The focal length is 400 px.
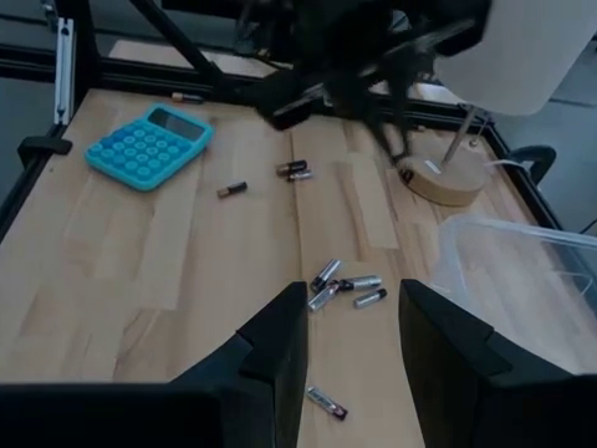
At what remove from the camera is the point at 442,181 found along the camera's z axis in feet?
1.99

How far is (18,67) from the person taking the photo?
0.65 metres

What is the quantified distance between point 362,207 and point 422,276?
13.3 cm

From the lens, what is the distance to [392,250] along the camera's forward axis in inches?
21.09

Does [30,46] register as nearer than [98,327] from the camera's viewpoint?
No

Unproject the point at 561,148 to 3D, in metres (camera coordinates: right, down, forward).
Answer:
(1.733, -0.495, 2.611)

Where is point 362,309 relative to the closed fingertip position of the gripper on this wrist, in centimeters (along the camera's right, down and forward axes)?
(6.0, 7.9, 35.4)

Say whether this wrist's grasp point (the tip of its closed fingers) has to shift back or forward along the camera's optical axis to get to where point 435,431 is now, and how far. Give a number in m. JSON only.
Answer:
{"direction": "back", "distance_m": 0.030}

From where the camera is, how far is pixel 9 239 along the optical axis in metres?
0.45

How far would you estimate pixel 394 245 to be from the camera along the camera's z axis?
0.54 m

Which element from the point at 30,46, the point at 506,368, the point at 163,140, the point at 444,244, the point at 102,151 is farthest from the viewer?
the point at 30,46

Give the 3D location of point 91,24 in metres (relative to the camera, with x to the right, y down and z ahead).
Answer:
(-0.314, -0.303, 0.620)

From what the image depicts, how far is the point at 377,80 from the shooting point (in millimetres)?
303

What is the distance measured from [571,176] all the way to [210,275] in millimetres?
2643

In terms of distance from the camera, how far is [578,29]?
1.411 ft

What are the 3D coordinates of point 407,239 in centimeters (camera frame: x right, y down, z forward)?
(15.0, 2.2, 55.3)

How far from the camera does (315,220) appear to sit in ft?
1.80

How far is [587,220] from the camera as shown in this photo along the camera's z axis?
6.939 feet

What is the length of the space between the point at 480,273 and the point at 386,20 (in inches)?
14.55

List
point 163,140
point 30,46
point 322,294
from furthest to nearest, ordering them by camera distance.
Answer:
point 30,46
point 163,140
point 322,294

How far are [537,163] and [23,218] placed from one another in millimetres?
799

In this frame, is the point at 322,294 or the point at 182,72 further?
the point at 182,72

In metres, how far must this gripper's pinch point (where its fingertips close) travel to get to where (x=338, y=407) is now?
0.31

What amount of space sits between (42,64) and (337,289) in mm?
598

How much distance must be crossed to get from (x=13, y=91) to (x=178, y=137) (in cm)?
35.5

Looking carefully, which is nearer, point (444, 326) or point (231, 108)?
point (444, 326)

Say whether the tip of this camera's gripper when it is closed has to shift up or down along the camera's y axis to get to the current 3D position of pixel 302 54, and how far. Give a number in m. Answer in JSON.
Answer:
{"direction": "up", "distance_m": 0.150}
